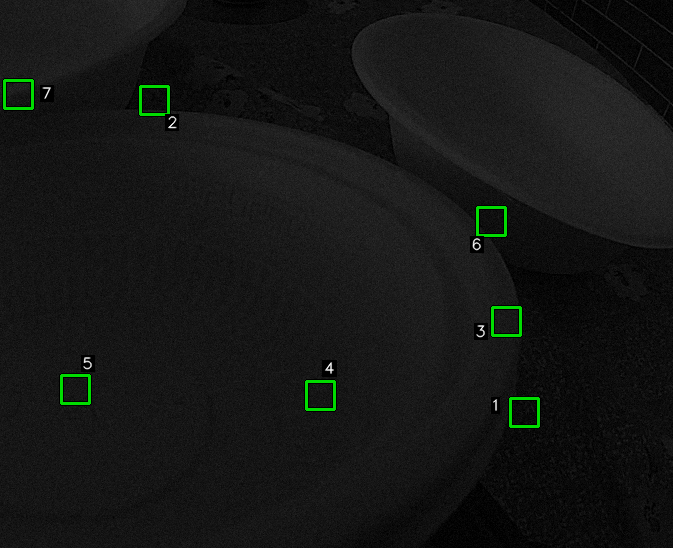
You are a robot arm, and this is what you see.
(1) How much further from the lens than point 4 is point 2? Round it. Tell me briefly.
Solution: 9 cm.
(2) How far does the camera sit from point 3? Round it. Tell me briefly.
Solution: Approximately 8 cm.
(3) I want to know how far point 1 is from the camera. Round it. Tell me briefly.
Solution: 13 cm or so.
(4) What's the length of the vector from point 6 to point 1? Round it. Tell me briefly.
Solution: ~5 cm
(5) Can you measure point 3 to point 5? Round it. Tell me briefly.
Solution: It's about 9 cm.
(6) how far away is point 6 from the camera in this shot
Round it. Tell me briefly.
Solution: Somewhere near 15 cm.
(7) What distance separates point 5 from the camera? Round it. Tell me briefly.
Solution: 11 cm from the camera.
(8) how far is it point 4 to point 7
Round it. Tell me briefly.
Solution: 11 cm
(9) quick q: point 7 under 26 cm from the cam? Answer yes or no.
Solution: Yes.
